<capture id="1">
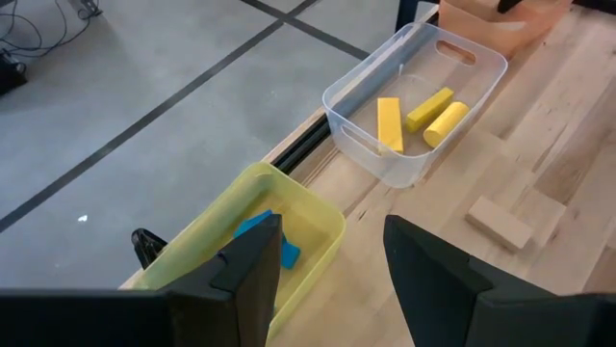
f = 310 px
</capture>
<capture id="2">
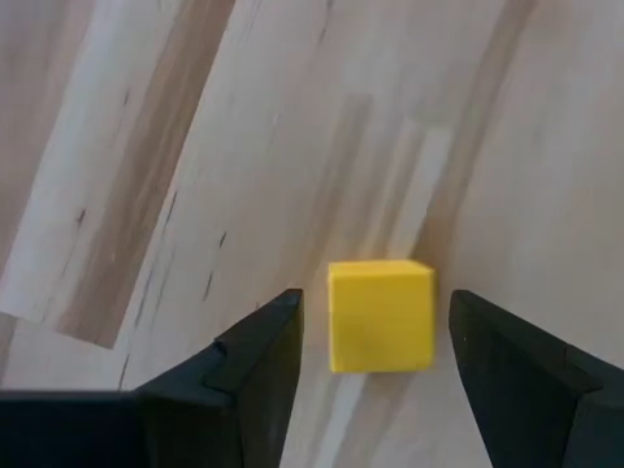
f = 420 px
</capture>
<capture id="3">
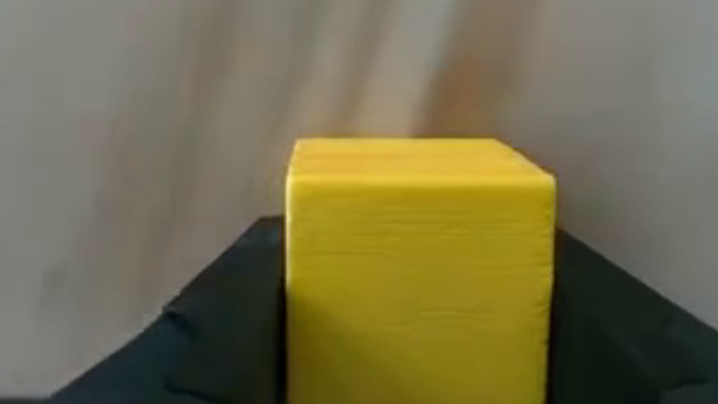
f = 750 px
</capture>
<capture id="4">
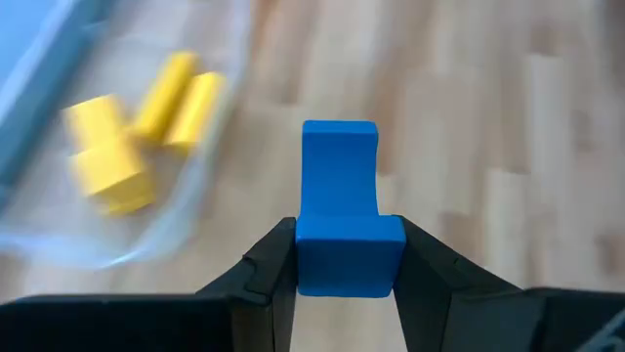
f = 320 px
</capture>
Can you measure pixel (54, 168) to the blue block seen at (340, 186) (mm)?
247 millimetres

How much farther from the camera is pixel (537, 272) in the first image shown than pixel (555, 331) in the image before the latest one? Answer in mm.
228 millimetres

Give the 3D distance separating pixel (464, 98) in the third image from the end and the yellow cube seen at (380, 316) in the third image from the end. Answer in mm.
86 millimetres

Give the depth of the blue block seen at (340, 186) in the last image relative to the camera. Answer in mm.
95 millimetres

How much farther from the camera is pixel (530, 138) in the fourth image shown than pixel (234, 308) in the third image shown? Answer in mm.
221 millimetres

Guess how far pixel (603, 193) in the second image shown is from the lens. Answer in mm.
148 millimetres

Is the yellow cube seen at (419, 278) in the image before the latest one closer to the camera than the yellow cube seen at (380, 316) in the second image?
Yes

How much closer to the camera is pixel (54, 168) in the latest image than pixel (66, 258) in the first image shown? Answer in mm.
1055 millimetres

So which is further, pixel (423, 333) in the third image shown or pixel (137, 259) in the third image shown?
Pixel (137, 259) in the third image shown

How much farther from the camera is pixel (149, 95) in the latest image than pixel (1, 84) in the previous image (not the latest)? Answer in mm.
156 millimetres

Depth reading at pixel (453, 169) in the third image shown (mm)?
87 millimetres

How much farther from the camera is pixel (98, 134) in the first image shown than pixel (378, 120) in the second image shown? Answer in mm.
1495 millimetres

